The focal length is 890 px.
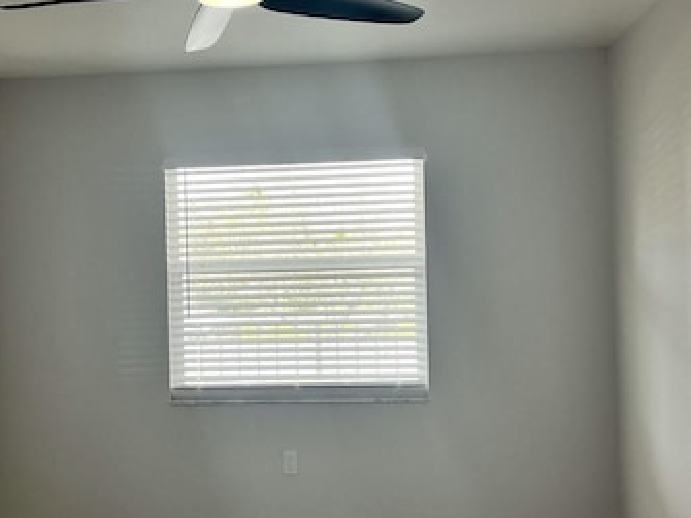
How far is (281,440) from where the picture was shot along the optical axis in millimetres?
4478

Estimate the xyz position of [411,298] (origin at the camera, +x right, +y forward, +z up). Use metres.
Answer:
(0.32, 4.47, -0.20)

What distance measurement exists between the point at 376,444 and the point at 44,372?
5.78 feet

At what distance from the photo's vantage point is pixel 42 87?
4.54m

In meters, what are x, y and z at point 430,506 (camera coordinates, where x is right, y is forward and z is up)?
(0.41, 4.45, -1.23)

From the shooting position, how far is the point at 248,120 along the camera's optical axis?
4507mm

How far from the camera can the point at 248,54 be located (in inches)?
166

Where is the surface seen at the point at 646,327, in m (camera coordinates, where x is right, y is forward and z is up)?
(1.28, 3.93, -0.29)

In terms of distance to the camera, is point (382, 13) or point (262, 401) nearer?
point (382, 13)

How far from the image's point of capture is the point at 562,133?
4451mm

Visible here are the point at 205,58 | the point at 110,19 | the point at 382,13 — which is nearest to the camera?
the point at 382,13

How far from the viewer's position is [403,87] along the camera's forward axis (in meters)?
4.48

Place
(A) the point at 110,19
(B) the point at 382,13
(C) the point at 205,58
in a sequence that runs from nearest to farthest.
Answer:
(B) the point at 382,13 → (A) the point at 110,19 → (C) the point at 205,58

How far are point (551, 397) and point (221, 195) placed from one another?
6.30ft

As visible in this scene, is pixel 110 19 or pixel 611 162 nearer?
pixel 110 19

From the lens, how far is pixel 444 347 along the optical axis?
4.46m

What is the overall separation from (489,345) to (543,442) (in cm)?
54

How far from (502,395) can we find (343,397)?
2.56 ft

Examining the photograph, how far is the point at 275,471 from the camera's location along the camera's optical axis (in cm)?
448

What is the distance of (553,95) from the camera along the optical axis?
446 centimetres

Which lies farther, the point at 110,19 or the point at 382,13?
the point at 110,19

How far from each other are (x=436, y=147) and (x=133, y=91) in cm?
159

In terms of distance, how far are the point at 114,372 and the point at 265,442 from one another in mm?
860
